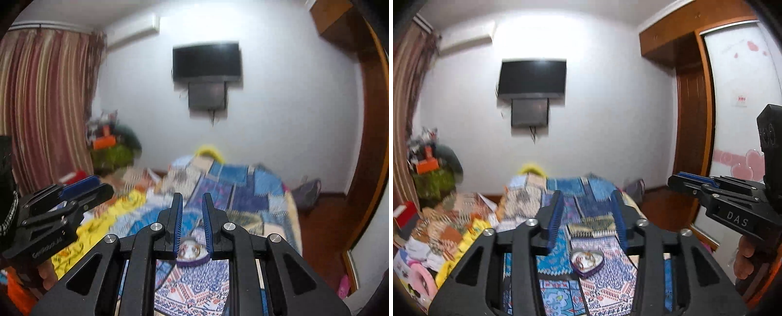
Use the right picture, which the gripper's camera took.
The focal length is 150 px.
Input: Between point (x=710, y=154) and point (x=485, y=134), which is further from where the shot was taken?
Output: point (x=485, y=134)
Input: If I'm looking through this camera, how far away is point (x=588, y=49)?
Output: about 4.9 feet
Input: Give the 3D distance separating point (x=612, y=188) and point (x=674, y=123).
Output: about 5.7 feet
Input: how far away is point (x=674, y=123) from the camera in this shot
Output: about 6.7 feet
